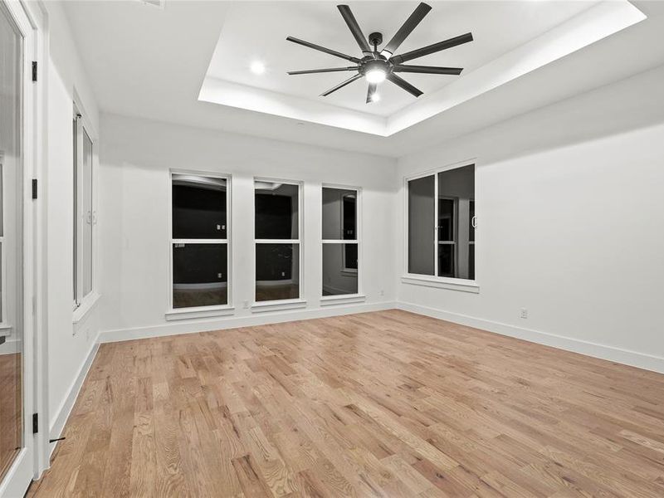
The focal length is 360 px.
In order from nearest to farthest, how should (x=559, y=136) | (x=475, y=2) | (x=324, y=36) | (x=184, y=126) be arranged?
(x=475, y=2) < (x=324, y=36) < (x=559, y=136) < (x=184, y=126)

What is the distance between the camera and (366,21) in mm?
3181

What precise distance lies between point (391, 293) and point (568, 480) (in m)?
4.95

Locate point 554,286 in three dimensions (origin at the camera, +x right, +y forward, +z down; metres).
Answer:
(2.59, 4.15, 0.44)

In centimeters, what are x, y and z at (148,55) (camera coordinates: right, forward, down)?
(-157, 320, -167)

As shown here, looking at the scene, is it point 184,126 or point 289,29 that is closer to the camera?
point 289,29

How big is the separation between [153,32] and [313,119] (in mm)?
2276

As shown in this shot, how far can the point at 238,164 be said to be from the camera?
535cm

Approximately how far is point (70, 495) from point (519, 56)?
15.2ft

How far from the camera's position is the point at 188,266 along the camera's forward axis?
5275 millimetres

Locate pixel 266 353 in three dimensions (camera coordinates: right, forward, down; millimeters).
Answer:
(-720, 4045, 1145)

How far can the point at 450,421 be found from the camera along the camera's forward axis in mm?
2434

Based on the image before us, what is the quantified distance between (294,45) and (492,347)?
3873mm

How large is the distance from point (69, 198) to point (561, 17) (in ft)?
13.6

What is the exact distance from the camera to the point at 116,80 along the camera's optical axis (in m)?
3.68

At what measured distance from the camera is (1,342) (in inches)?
58.7

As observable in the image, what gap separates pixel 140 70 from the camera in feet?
11.5

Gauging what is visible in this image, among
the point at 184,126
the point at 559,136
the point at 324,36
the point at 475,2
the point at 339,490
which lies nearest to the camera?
the point at 339,490

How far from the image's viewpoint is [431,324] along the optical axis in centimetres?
539

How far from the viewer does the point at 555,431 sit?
2.27m

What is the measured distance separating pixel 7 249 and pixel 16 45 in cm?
99

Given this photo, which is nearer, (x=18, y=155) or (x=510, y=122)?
(x=18, y=155)

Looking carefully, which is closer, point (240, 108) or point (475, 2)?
point (475, 2)
